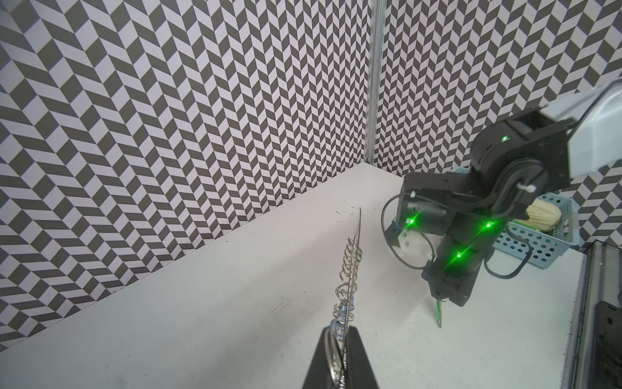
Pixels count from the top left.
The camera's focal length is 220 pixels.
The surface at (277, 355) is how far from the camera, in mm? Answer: 361 mm
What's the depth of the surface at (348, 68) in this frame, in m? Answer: 0.649 m
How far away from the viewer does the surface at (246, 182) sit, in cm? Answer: 56.3 cm
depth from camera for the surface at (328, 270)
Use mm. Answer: 489 mm
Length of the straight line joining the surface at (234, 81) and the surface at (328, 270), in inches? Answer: 16.8 in
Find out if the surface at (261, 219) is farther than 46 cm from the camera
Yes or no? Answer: yes
